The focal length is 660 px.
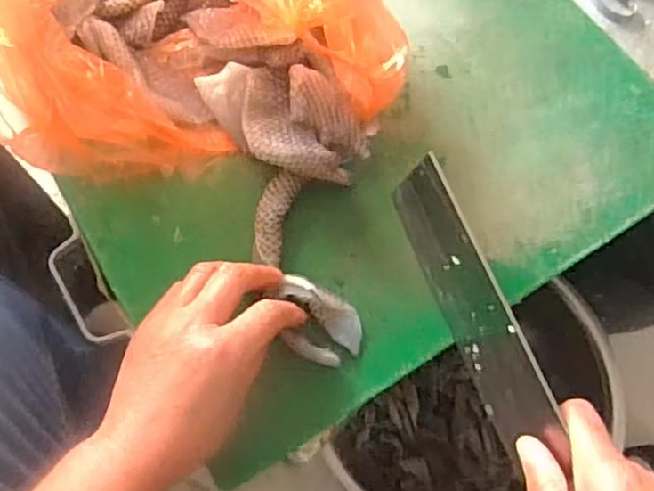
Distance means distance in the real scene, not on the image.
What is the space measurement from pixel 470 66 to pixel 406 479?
1.670 ft

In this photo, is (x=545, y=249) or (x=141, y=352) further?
(x=545, y=249)

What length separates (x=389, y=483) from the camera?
2.780 feet

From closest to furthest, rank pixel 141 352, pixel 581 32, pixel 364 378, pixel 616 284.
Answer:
pixel 141 352 < pixel 364 378 < pixel 581 32 < pixel 616 284

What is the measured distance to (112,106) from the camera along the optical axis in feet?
1.57

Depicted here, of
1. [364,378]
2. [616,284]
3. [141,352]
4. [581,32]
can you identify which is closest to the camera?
[141,352]

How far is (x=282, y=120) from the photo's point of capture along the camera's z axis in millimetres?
497

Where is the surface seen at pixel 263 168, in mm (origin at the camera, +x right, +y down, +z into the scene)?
(-51, -61, 510)

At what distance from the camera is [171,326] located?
1.297ft

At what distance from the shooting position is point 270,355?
0.46m

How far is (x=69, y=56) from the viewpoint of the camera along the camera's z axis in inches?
18.26

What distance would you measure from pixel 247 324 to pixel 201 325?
1.10 inches

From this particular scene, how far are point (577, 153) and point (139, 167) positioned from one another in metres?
0.34

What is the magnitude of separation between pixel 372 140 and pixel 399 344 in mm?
156

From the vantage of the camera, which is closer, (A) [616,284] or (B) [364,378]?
(B) [364,378]

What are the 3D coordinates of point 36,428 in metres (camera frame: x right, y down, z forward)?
(-0.188, 0.116, 0.418)

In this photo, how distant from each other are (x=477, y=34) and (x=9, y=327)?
1.438 ft

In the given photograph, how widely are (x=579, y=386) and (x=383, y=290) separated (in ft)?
1.48

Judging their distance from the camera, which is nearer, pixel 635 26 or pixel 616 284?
pixel 635 26

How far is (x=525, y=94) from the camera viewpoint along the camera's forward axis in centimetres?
56.4

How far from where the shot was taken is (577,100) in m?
0.57

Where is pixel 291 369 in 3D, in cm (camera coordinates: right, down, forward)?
(-2.7, 8.3, 46.4)

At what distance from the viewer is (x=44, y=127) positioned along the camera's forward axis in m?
0.42
